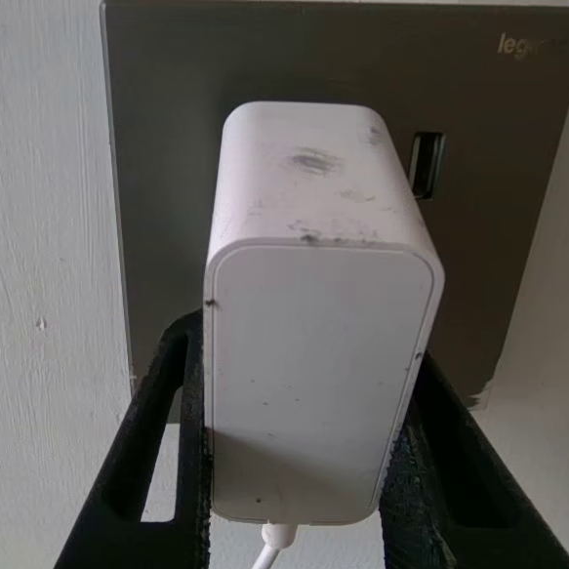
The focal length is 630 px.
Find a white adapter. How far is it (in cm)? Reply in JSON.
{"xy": [324, 274], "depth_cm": 8.2}
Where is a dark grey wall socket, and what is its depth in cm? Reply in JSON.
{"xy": [463, 69], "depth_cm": 11.7}
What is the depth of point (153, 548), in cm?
7.5
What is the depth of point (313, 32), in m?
0.112
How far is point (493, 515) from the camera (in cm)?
8.1
